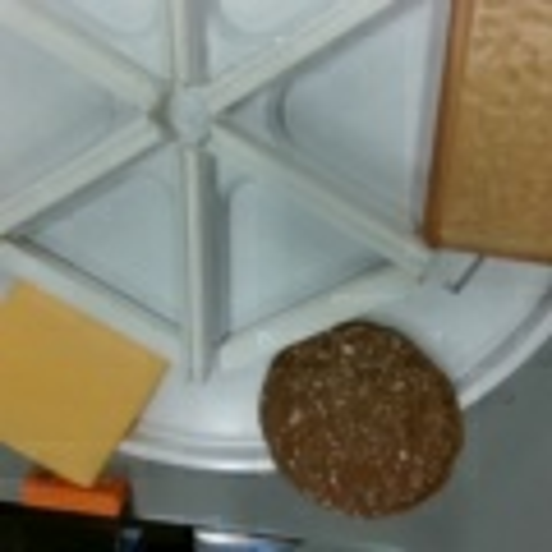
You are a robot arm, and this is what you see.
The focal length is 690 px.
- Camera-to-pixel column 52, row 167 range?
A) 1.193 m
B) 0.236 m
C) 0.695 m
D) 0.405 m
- B
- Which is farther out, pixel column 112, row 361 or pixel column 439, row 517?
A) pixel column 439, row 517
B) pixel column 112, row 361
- A
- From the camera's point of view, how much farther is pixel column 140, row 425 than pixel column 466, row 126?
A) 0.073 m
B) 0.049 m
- A
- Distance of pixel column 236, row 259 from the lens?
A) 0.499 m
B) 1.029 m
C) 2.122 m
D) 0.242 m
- D
